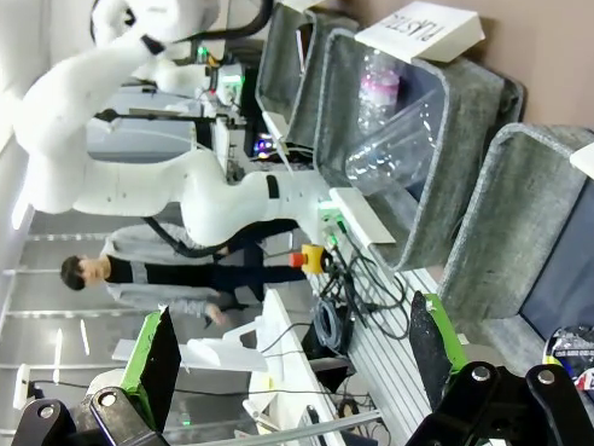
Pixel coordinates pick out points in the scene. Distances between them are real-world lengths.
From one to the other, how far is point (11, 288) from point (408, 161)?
12.844 ft

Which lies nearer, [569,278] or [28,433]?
[28,433]

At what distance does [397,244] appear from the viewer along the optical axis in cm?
52.0

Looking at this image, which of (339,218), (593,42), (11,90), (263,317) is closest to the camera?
(593,42)

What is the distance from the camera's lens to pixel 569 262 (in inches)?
13.53

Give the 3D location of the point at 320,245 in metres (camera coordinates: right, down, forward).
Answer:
(0.060, 0.058, 1.115)

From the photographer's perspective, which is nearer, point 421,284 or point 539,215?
point 539,215

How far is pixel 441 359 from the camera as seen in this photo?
111 millimetres

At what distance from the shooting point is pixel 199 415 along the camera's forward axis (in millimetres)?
3119

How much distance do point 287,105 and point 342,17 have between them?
251 mm

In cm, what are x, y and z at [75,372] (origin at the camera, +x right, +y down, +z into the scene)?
(-170.4, 117.9, 297.0)

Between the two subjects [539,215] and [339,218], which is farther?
[339,218]

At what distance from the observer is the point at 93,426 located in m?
0.09

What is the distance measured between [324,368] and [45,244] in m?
3.68

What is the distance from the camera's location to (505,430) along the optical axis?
90 millimetres

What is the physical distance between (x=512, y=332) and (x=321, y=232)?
69.6cm

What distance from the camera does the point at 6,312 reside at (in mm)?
3095

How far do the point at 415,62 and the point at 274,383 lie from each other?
1047 millimetres

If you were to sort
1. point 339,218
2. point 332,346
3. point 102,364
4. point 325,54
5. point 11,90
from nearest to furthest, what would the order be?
point 325,54, point 339,218, point 332,346, point 102,364, point 11,90

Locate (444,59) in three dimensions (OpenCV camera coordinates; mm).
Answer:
(153, -165, 411)

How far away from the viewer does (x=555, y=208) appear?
0.34 metres

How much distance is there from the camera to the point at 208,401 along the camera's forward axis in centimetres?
324.4

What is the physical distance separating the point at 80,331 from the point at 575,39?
3752 millimetres
